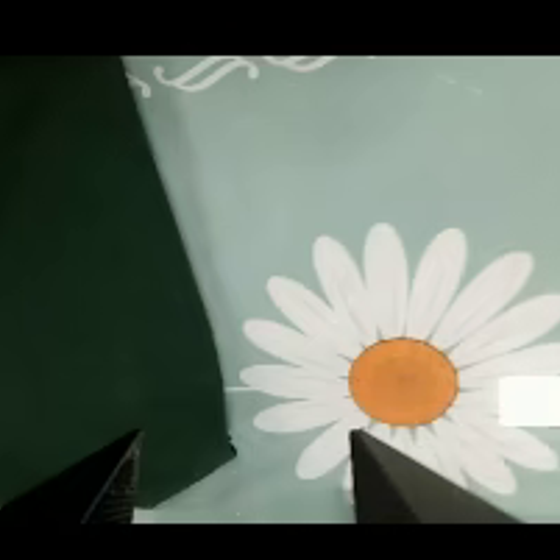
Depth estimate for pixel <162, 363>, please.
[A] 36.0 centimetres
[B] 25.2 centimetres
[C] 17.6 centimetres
[B]

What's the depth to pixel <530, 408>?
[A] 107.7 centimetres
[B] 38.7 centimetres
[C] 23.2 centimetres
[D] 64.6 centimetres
[C]

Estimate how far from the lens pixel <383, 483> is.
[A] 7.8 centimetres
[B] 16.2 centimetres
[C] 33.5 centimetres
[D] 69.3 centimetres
[B]

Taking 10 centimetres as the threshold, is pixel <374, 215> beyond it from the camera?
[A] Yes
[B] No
[A]

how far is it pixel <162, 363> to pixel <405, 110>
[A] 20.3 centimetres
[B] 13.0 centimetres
[B]

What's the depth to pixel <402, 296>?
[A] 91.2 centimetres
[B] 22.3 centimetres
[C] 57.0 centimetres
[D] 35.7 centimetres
[B]

